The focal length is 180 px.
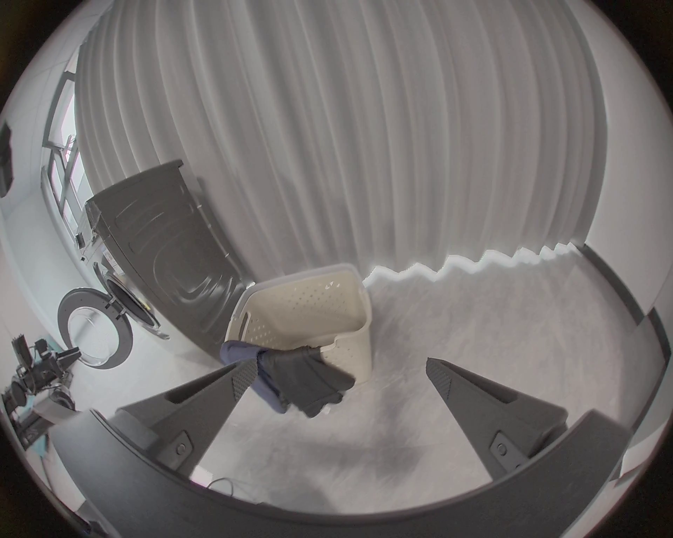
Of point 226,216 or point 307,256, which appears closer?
point 226,216

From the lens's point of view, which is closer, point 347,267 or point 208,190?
point 347,267

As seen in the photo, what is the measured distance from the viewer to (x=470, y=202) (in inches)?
27.71

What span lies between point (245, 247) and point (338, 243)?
1.666ft

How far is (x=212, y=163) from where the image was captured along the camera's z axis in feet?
2.17

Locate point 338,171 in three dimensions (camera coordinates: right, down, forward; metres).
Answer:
(0.006, -0.366, 0.634)

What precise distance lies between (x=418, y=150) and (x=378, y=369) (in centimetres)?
83.9

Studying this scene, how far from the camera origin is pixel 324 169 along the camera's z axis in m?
0.69

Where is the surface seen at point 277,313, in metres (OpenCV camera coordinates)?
(-0.221, 0.167, 0.646)

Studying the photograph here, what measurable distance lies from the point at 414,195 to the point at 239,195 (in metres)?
0.82

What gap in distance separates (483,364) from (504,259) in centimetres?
68.7

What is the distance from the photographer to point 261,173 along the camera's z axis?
708mm

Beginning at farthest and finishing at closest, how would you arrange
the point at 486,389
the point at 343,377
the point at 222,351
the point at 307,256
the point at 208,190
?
the point at 307,256 > the point at 208,190 > the point at 343,377 > the point at 222,351 > the point at 486,389

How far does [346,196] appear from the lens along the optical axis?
0.68 metres

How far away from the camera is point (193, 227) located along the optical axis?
1.931 feet

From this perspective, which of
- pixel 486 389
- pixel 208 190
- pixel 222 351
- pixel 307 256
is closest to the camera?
pixel 486 389

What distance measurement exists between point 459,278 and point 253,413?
1.12m

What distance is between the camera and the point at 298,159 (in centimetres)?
62.6

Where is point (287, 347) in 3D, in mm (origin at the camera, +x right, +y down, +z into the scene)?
(-210, 339, 721)

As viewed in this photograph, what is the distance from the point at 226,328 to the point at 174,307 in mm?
263

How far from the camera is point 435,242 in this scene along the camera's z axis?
2.636 ft

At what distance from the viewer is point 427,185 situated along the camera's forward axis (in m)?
0.67

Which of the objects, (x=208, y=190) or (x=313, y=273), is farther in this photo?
(x=208, y=190)
